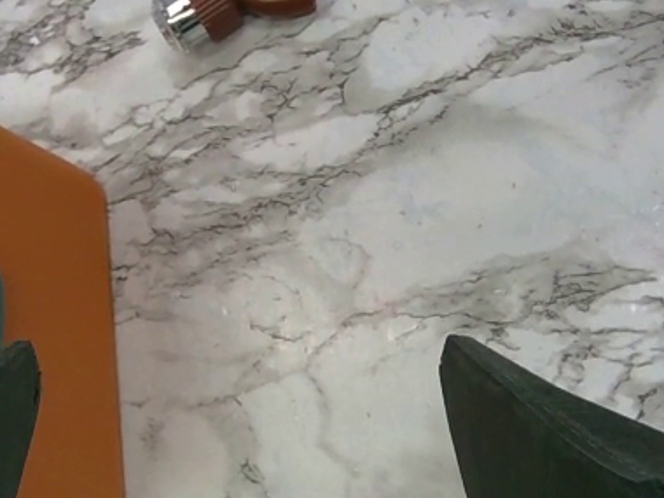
How far from the camera would you say the surface at (306, 168) is? Report lengths in centimetres. Digits only. -> 36.1
Can you measure the surface at (114, 324) to the surface at (189, 290)? Report lengths in centimetres. Digits only. -> 5.1
depth check: the surface at (628, 289) beyond the surface at (114, 324)? (yes/no) -> no
